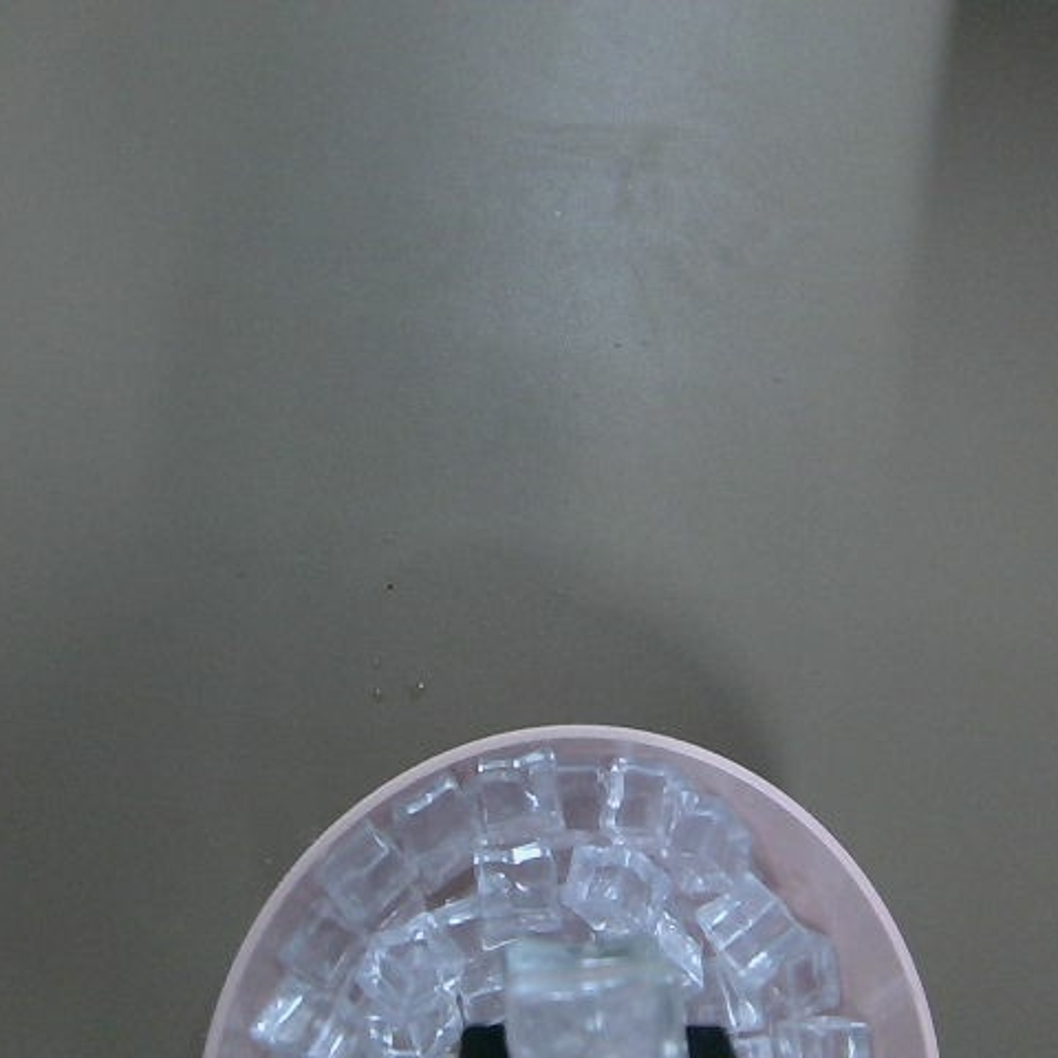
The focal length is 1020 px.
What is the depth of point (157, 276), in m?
0.388
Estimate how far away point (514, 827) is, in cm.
30.7
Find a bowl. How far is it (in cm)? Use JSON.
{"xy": [285, 948], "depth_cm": 28.4}
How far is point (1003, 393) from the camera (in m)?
0.415
